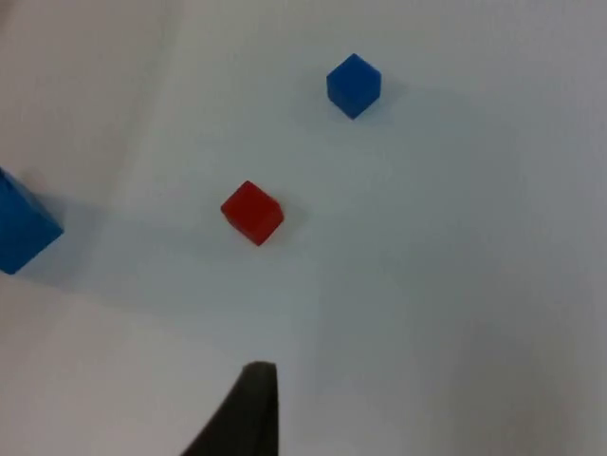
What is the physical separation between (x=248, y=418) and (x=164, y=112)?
408 mm

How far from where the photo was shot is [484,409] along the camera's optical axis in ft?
1.153

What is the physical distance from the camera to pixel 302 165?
431mm

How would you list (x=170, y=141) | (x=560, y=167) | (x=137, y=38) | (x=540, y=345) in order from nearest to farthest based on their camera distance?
1. (x=540, y=345)
2. (x=560, y=167)
3. (x=170, y=141)
4. (x=137, y=38)

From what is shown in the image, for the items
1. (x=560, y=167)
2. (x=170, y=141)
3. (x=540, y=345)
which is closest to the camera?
(x=540, y=345)

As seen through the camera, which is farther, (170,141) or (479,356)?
(170,141)

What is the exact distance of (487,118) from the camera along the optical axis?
0.429m

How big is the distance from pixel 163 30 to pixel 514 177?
0.312 m

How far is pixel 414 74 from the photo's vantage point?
0.452m

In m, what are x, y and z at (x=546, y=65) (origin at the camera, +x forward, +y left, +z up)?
(0.442, -0.185, 0.136)

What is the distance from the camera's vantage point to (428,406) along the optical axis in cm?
35.6

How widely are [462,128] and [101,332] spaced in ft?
0.968

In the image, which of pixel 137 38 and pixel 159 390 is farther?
pixel 137 38

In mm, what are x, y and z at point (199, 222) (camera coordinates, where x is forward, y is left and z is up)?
(421, 75, 16)

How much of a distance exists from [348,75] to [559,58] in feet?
0.537

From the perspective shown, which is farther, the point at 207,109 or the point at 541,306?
the point at 207,109

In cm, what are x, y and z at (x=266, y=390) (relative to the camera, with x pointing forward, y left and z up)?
(10.1, 0.6, -2.6)

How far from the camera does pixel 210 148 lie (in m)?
0.445

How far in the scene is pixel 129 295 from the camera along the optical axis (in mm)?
405

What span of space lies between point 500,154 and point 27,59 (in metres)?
0.396

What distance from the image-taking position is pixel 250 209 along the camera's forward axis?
0.389m

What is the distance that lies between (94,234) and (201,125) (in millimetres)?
116

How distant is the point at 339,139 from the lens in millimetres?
436
